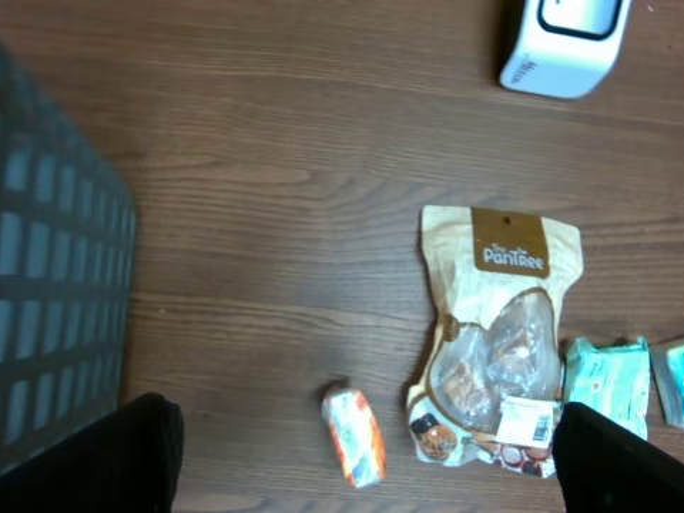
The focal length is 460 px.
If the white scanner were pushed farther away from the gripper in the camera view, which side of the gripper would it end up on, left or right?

right

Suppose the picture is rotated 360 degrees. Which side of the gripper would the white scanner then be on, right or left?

right

